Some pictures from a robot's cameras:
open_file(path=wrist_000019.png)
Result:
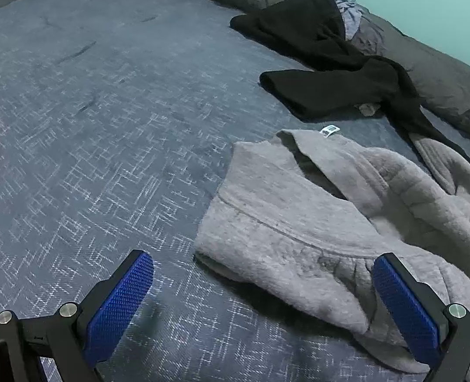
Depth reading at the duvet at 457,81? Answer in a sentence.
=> I'd say 663 mm.
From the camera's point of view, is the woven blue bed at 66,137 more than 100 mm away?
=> yes
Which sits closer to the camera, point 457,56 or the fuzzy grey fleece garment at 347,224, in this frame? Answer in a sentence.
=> The fuzzy grey fleece garment at 347,224 is closest.
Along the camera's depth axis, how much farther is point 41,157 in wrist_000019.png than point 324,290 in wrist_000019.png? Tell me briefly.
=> Roughly 46 mm.
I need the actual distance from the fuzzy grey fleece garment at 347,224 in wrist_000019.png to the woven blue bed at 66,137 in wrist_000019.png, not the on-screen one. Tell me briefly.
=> Looks like 251 mm.
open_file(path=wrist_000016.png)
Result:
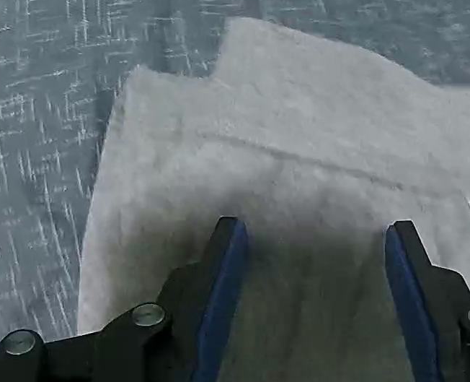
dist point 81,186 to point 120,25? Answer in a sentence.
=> It's about 89 mm.
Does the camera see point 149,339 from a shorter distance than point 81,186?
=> yes
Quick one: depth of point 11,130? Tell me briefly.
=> Somewhere near 191 mm.
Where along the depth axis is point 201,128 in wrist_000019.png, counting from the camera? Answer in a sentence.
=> The camera is 288 mm from point 201,128 in wrist_000019.png.
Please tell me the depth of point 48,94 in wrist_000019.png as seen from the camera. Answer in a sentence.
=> It's roughly 244 mm from the lens.
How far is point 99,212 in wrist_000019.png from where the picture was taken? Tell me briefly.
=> Roughly 188 mm.
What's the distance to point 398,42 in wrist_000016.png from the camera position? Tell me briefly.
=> Looks like 261 mm.
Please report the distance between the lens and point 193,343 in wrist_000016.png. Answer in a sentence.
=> The camera is 75 mm from point 193,343 in wrist_000016.png.
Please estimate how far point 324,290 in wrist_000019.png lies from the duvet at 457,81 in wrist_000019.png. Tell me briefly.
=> About 1012 mm, straight-line.
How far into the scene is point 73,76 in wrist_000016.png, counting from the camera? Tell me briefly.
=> Maybe 206 mm.
